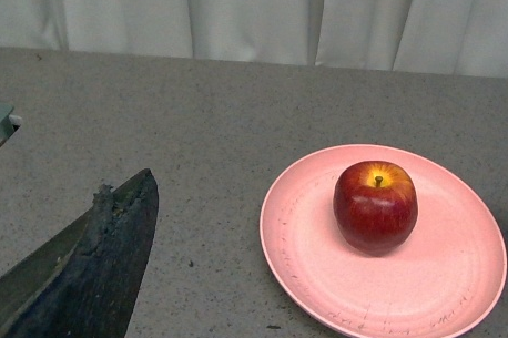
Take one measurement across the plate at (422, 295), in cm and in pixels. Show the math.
True span ≈ 22.1 cm
Edges: (263, 206), (502, 285)
Apparent span = sqrt((502 - 263)^2 + (285 - 206)^2) = 252 px
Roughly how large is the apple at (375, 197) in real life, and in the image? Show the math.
True span ≈ 8.3 cm
Edges: (375, 161), (375, 254)
Apparent span = 254 - 161 = 93 px
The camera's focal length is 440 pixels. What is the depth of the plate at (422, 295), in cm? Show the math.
Depth = focal length * true span / apparent span = 440 * 22.1 / 252 = 38.6 cm
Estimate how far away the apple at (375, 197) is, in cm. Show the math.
Depth = focal length * true span / apparent span = 440 * 8.3 / 93 = 39.3 cm
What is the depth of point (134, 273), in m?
0.087
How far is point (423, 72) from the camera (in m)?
0.726
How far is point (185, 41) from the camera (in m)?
0.713
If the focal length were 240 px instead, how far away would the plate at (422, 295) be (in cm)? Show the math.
Depth = focal length * true span / apparent span = 240 * 22.1 / 252 = 21.0 cm
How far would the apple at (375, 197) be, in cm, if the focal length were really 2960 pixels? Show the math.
Depth = focal length * true span / apparent span = 2960 * 8.3 / 93 = 264.2 cm
